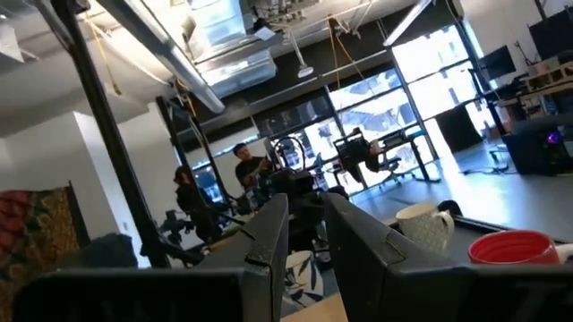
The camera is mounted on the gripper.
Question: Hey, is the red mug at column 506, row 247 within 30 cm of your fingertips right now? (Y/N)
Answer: N.

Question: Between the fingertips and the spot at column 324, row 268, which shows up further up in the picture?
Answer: The fingertips.

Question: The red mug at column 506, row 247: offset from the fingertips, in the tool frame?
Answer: Right: 27.7 cm, down: 18.4 cm, forward: 21.8 cm.

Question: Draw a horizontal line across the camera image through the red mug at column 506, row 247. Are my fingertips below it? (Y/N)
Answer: N.

